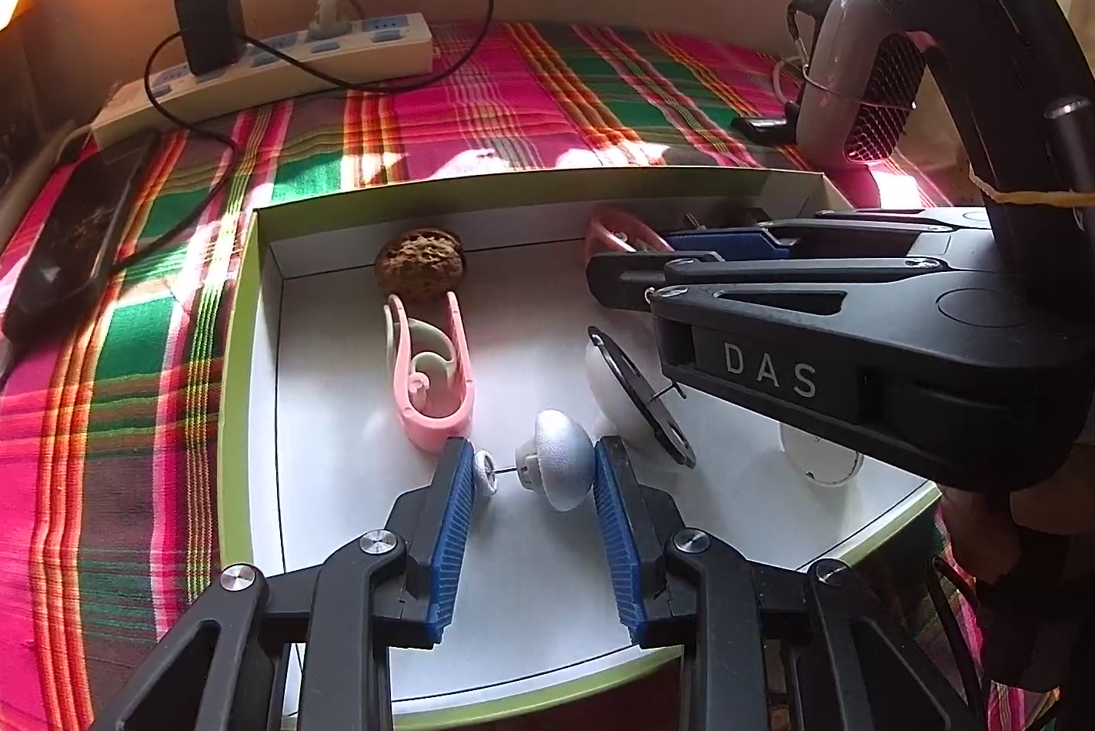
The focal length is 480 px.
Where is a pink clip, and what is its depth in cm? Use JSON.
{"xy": [414, 371], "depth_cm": 12.6}
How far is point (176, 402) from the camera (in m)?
0.126
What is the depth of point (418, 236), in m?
0.143
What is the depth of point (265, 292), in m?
0.135
